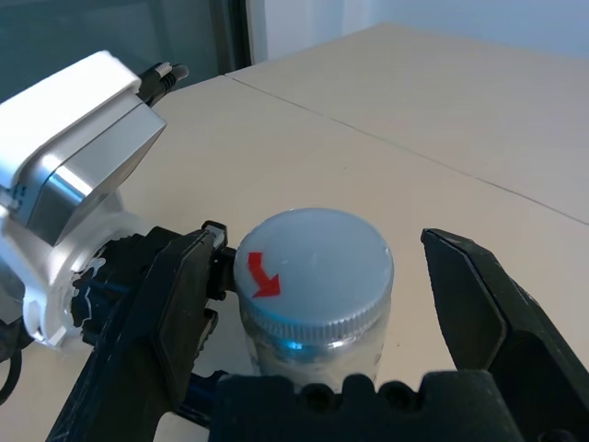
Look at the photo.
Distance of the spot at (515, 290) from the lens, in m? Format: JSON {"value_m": 0.087}
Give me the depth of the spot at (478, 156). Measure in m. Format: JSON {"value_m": 0.525}
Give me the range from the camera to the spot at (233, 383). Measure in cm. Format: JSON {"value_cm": 6.2}
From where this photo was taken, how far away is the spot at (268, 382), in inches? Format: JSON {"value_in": 2.5}
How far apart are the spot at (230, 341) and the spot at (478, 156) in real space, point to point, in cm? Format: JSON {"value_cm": 43.6}
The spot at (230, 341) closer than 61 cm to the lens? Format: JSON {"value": true}
